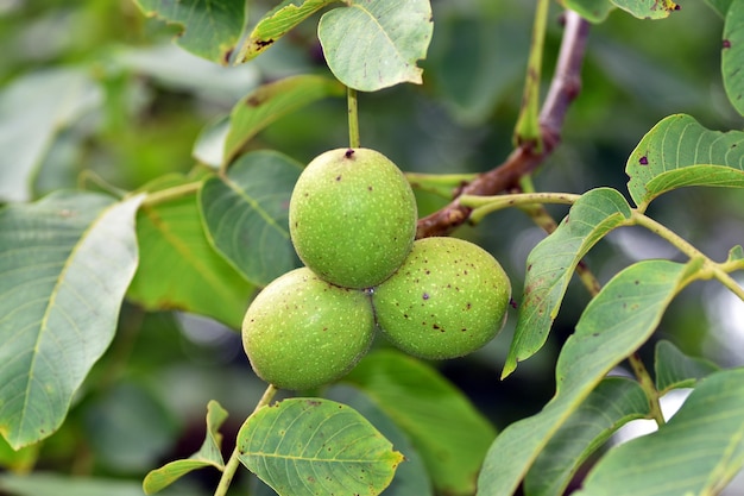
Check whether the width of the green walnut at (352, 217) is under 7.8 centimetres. Yes
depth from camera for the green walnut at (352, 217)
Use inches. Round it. About 18 inches
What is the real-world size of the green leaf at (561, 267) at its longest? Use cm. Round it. About 7 centimetres
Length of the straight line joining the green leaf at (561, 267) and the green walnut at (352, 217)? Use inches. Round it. About 3 inches
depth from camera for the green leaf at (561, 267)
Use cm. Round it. About 44 centimetres
